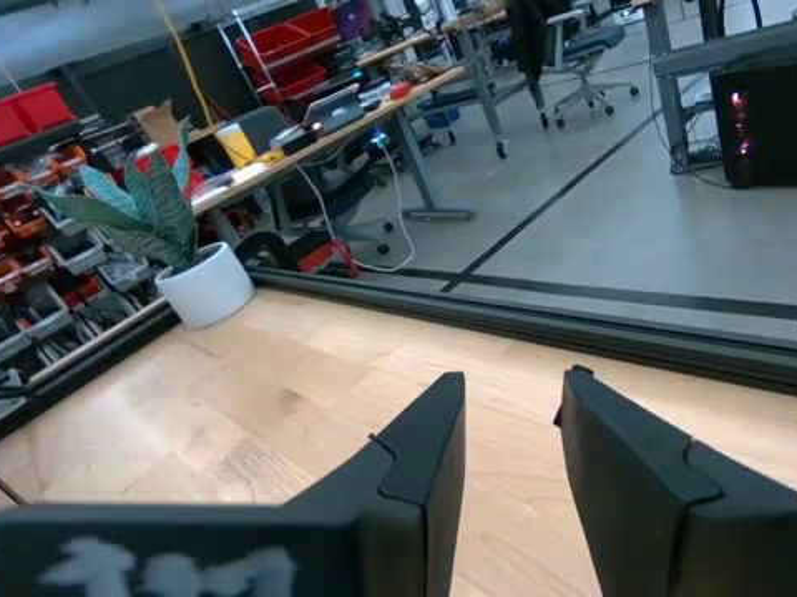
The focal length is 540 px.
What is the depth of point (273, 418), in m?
0.43
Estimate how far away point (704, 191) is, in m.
2.32
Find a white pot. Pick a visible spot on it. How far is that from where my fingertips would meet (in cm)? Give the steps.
Where the fingertips would meet: at (511, 392), depth ~ 10.9 cm
White pot: at (208, 291), depth ~ 65.3 cm
Ahead = object depth - fingertip depth = 65.3 - 10.9 = 54.4 cm
Right of the fingertips ~ -31.7 cm
Down from the fingertips ~ -3.1 cm
Straight-line distance = sqrt(ahead**2 + right**2 + down**2) = sqrt(54.4**2 + (-31.7)**2 + (-3.1)**2) = 63.0 cm
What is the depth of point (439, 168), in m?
4.26
